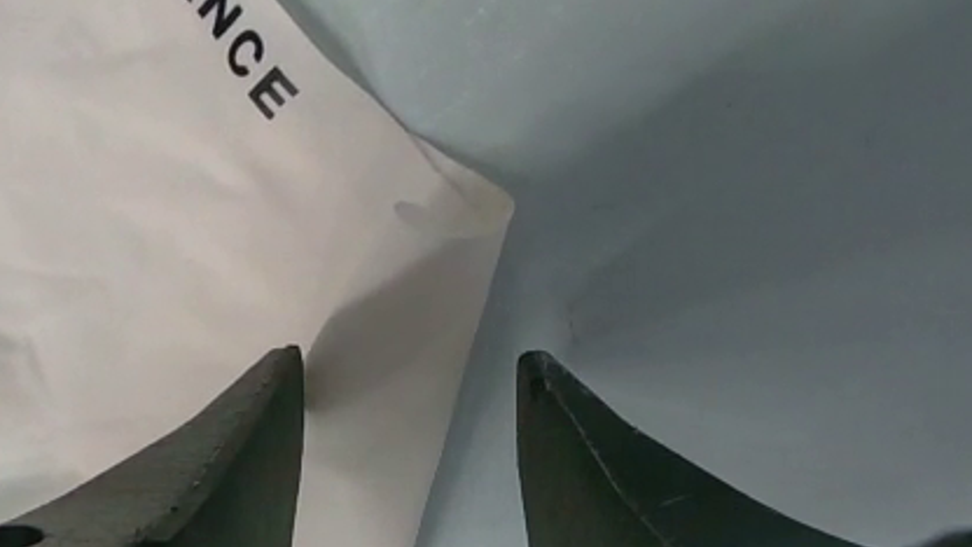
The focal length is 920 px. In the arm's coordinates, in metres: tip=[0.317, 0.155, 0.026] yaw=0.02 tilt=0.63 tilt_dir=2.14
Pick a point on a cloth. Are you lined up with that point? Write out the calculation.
Cloth: at (12, 164)
Going straight down, the gripper lands at: (433, 335)
Gap right in the picture: about -0.090 m
Gap up in the picture: about 0.024 m
Picture right, in the arm's axes = (cos(yaw), sin(yaw)) = (cos(0.02), sin(0.02)) = (1.000, 0.020)
Picture up, in the arm's axes = (-sin(yaw), cos(yaw)) = (-0.020, 1.000)
Move = gap right * picture right + gap up * picture up = -0.090 * (1.000, 0.020) + 0.024 * (-0.020, 1.000) = (-0.090, 0.022) m
Target = tip + move = (0.317, 0.155) + (-0.090, 0.022) = (0.227, 0.177) m
Length of the move = sqrt((-0.090)^2 + 0.022^2) = 0.093 m
Lined up (within 0.02 m)? 0.093 >= 0.02, so no
